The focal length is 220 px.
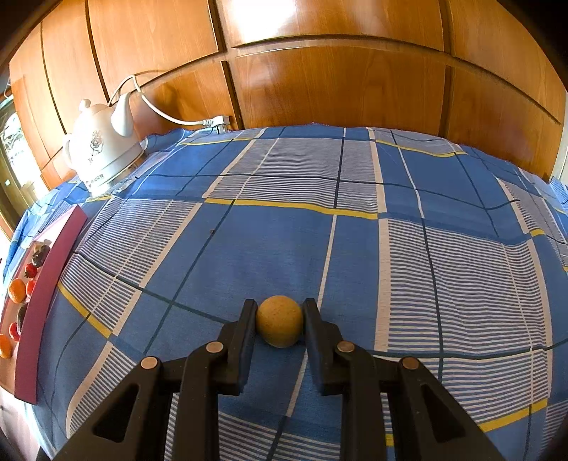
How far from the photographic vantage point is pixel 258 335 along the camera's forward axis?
11.5 centimetres

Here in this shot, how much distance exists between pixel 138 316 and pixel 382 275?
0.172 m

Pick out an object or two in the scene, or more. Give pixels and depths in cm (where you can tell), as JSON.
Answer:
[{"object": "tray", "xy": [46, 284]}, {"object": "blue checked cloth", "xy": [355, 248], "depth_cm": 14.7}, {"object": "small yellow-brown round fruit", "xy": [279, 321], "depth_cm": 10.2}]

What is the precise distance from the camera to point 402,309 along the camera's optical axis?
11.1cm

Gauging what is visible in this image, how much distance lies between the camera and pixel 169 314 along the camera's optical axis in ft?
0.425

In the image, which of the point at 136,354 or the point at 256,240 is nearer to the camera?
the point at 136,354

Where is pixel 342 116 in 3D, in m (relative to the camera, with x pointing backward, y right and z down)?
(-0.319, 0.109, -0.228)

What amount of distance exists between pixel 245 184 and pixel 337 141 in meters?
0.143

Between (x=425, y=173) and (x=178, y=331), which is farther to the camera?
(x=425, y=173)

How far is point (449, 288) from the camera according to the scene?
4.40 inches

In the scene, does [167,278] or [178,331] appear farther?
[167,278]

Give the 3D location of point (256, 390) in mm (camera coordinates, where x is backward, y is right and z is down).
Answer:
(-94, -12, 73)

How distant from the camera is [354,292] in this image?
0.411 feet

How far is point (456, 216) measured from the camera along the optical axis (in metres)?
0.151

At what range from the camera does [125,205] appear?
0.771 ft

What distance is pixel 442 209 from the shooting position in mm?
159

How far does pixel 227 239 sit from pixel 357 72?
0.331 m

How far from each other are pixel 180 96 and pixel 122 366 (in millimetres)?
475
